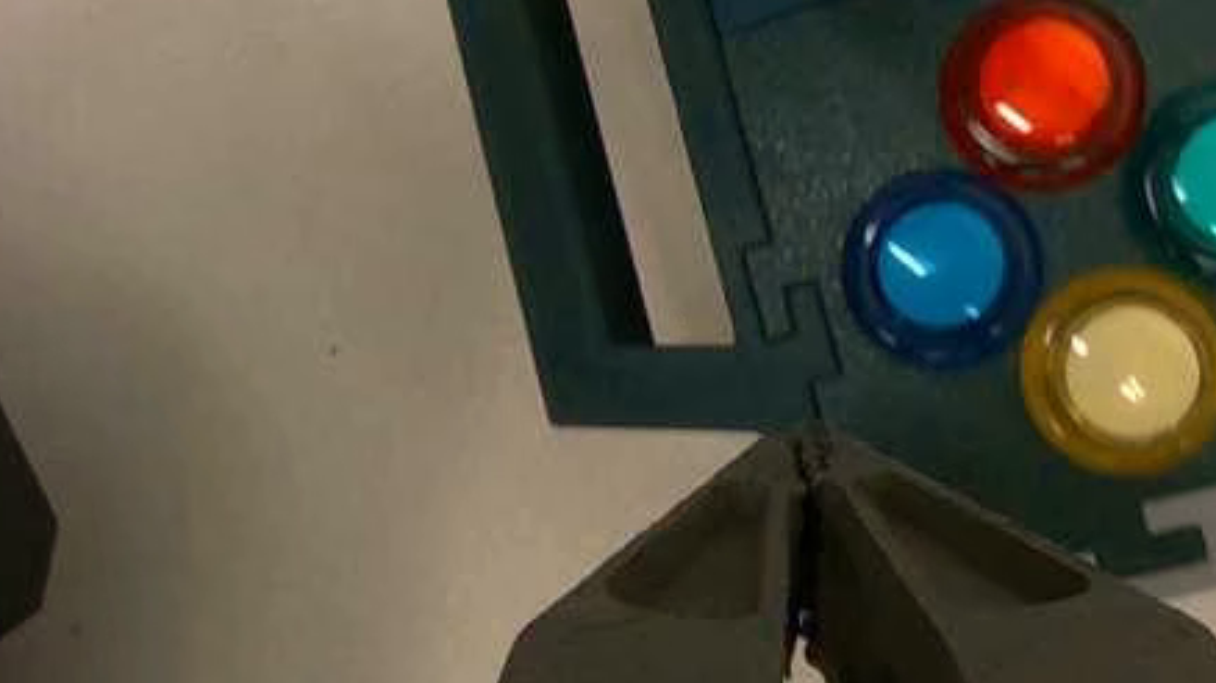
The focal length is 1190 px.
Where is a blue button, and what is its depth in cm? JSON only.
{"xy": [936, 251], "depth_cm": 18.5}
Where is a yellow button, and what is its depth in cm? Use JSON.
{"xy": [1122, 345], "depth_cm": 17.9}
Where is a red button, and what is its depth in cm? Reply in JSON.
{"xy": [1042, 76], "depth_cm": 18.3}
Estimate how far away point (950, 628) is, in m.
0.084
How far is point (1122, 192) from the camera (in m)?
0.187
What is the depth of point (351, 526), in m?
0.309
